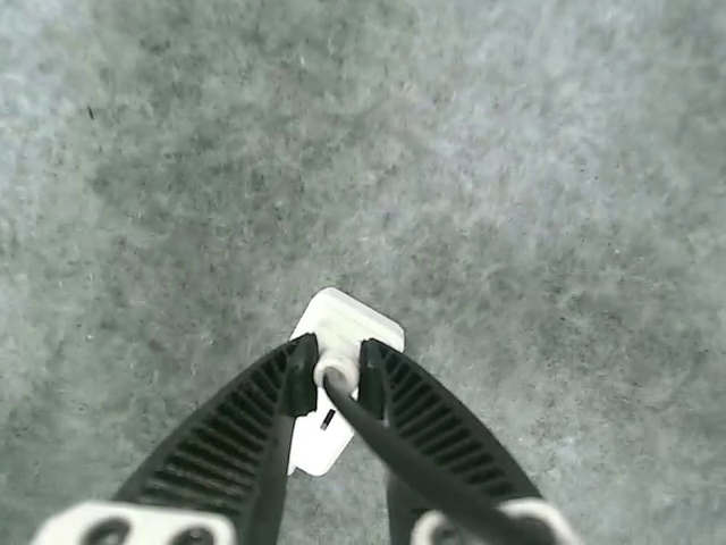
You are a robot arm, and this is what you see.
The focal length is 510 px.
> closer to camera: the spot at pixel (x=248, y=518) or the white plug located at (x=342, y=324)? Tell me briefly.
The spot at pixel (x=248, y=518).
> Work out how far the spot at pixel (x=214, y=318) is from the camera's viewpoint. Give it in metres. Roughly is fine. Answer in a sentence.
I'd say 0.16 m.
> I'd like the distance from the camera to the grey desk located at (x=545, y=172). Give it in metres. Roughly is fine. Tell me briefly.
0.15 m.
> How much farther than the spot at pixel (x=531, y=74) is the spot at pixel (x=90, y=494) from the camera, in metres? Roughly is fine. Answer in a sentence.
The spot at pixel (x=90, y=494) is farther by 0.03 m.
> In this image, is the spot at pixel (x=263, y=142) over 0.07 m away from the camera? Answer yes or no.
Yes.
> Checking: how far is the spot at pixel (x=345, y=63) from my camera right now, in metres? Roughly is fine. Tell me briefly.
0.15 m or so.
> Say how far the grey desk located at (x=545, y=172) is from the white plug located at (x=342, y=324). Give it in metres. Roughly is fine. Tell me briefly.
About 0.07 m.
